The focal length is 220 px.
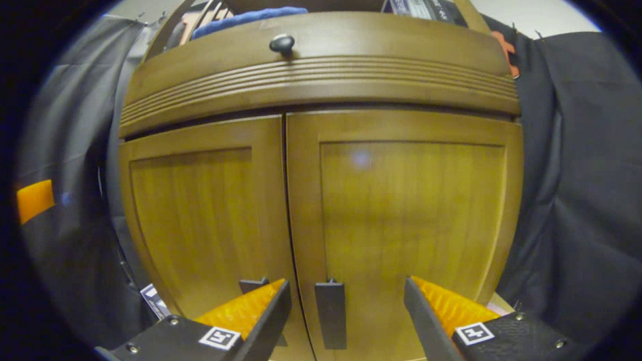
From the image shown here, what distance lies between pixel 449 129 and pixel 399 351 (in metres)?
0.38

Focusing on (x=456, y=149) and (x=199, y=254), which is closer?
(x=456, y=149)

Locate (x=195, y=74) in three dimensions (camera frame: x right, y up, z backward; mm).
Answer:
(-149, 140, -194)

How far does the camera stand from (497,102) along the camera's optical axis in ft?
0.53

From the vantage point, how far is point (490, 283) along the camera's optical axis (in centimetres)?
19.5

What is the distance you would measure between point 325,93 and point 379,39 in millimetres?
92

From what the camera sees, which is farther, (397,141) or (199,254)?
(199,254)

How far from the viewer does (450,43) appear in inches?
6.44

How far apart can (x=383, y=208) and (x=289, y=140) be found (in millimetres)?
113

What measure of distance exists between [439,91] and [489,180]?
11.8cm

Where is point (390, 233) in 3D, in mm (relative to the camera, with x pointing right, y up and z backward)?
(68, -58, -198)

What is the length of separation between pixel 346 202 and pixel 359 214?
18 mm

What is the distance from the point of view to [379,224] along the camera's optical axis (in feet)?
0.65

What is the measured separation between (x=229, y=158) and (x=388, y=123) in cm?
15.6

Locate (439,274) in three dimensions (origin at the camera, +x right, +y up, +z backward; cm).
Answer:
(13.3, -12.2, -20.0)

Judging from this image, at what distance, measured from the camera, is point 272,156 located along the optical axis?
0.20m

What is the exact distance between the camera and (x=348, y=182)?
0.20 m

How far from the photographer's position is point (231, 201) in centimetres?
20.9

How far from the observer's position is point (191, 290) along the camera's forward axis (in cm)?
23.9

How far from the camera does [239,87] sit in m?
0.19
